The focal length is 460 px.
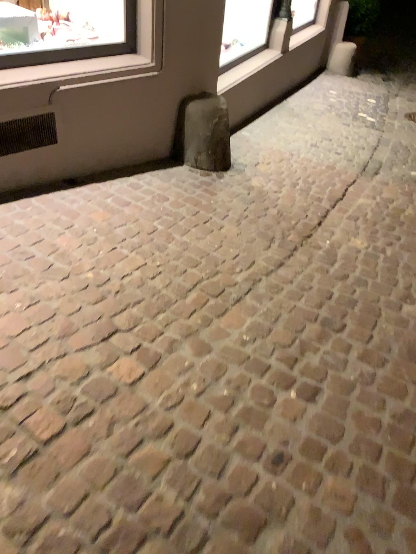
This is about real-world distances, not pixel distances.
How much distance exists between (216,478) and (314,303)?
101cm

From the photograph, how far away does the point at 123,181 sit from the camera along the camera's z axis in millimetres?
2822

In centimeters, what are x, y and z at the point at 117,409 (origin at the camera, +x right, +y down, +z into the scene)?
(-29, 45, 149)

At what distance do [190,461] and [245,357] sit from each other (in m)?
0.50

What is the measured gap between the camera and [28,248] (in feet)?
6.97

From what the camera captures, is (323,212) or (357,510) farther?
(323,212)

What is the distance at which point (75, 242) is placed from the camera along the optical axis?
2.23 metres

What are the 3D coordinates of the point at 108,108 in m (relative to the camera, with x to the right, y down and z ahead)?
(-0.58, -0.96, 2.69)

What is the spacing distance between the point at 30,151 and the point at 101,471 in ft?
5.94

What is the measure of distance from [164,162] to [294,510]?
2.43 meters

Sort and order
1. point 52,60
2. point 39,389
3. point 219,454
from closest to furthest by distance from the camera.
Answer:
point 219,454 < point 39,389 < point 52,60

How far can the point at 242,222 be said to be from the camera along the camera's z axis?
2.66 m

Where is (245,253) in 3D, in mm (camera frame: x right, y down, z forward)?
(197, -93, 2391)

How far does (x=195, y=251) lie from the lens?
2.34 metres

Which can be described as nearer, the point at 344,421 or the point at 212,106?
the point at 344,421

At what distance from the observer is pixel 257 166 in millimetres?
3441

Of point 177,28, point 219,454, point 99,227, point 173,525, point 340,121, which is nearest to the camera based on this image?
point 173,525

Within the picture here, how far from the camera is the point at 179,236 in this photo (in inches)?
95.7

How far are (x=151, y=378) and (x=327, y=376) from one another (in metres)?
0.65

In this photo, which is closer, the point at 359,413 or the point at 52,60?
the point at 359,413

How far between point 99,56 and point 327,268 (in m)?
1.80

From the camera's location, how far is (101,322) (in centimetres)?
181

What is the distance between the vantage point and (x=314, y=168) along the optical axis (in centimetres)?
359
